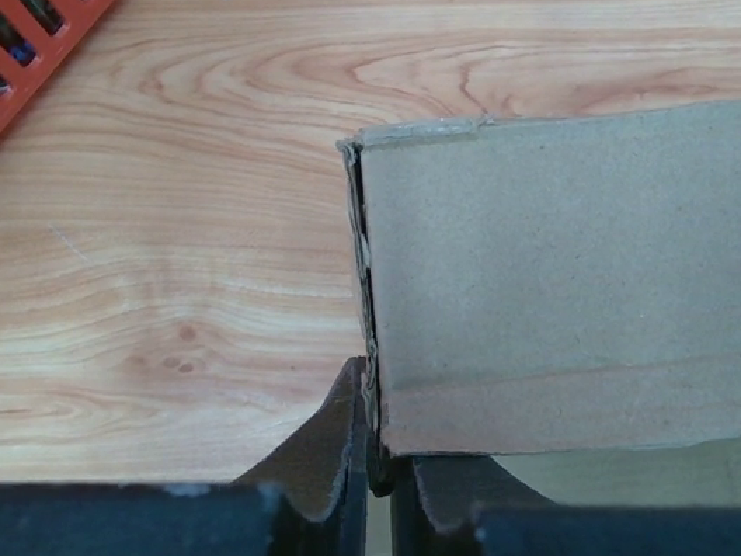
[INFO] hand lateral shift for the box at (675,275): right by 48 mm
